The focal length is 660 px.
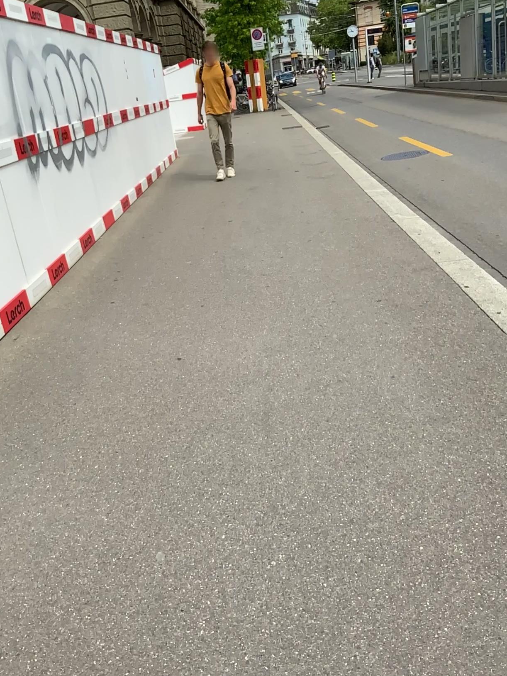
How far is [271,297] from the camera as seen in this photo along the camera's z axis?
4302 mm

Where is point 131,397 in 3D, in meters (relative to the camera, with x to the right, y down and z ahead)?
(-0.58, 0.28, 3.16)

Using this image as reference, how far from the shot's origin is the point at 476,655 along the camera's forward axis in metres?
1.64

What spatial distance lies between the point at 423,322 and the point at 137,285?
2175 millimetres

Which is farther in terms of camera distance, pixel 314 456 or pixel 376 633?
pixel 314 456

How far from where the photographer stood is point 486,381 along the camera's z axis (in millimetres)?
2938

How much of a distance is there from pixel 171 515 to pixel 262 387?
965 millimetres

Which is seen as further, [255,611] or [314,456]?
[314,456]

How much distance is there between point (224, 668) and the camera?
1686 mm

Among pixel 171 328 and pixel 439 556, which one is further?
pixel 171 328

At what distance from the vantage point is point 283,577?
1.95m

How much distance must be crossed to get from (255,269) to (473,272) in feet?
5.05

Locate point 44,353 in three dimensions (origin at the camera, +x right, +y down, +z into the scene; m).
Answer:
(-1.21, 0.09, 3.83)

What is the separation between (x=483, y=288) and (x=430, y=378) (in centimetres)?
135

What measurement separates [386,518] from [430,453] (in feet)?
1.37

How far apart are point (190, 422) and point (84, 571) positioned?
3.02ft

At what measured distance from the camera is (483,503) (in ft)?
7.11

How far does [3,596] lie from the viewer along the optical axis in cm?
201

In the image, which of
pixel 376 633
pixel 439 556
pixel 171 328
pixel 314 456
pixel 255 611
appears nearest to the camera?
pixel 376 633

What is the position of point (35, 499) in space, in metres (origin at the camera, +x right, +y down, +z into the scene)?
(-0.80, 0.60, 2.46)

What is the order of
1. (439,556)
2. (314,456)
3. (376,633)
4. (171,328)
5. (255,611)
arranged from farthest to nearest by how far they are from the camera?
(171,328)
(314,456)
(439,556)
(255,611)
(376,633)

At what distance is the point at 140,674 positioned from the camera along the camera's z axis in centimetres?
169

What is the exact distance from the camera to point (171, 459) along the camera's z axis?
262 cm
